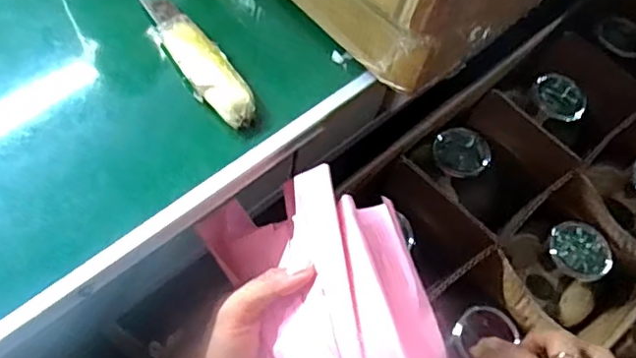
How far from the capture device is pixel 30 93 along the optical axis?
3.173 ft

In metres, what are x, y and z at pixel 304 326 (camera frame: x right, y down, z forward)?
(-0.009, 0.087, 0.351)

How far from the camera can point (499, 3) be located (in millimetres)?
348

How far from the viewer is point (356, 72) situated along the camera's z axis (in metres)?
0.383

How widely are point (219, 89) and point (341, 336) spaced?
16.0 centimetres

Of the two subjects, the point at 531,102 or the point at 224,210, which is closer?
the point at 224,210

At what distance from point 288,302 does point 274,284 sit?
0.017 meters

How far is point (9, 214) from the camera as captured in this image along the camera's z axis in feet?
1.016

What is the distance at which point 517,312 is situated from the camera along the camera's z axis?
19.43 inches

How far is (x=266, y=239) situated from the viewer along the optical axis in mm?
369

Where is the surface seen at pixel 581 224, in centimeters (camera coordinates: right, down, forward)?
(21.8, 3.8, 51.1)

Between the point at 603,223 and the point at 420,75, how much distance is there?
0.282m

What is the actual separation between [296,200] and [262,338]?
0.086m

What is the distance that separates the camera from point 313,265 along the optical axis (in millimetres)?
351

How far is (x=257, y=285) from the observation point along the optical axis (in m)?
0.347

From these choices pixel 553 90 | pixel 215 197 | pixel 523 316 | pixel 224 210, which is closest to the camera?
pixel 215 197

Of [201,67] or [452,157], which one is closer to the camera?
[201,67]

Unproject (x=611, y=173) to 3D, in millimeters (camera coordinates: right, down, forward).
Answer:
(268, -5, 565)

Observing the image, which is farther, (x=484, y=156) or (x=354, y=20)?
(x=484, y=156)

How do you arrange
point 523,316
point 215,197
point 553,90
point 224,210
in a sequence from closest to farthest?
point 215,197, point 224,210, point 523,316, point 553,90

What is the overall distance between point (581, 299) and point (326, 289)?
0.986 ft

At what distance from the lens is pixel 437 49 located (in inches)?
13.03
